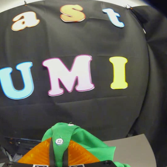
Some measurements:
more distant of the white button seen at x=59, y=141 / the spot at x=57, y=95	the spot at x=57, y=95
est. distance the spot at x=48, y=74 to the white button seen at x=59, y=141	655 millimeters
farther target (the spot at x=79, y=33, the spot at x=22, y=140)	the spot at x=79, y=33
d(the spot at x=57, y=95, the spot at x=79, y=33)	589 millimeters
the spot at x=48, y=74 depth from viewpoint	699 millimeters
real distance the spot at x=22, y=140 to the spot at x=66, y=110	459 millimeters
